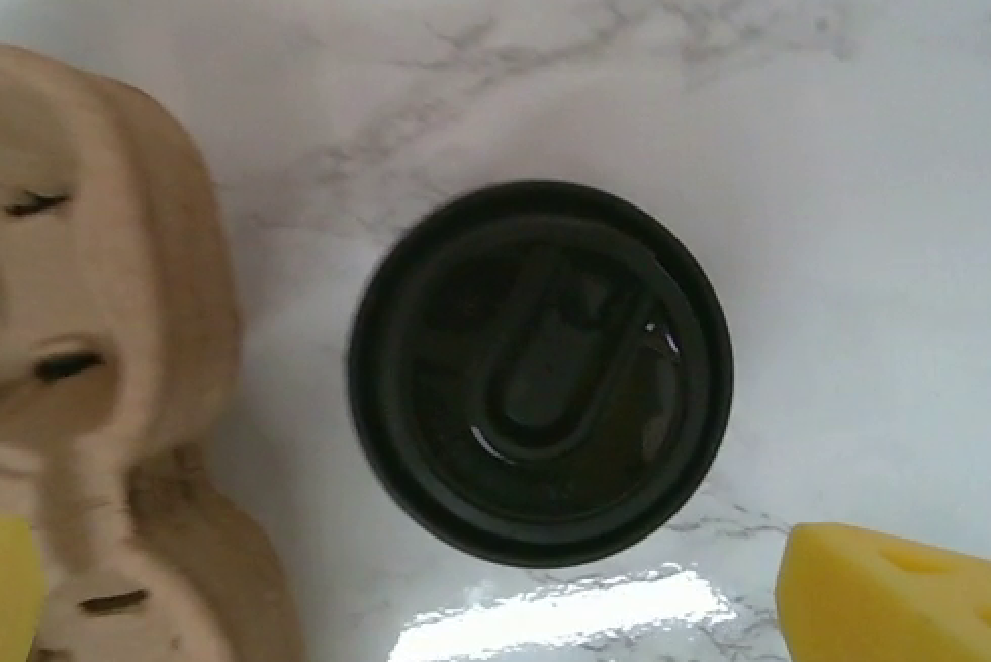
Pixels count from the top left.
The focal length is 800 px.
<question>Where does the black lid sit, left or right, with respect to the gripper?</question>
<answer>right</answer>
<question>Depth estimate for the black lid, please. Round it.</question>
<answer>around 19 centimeters</answer>
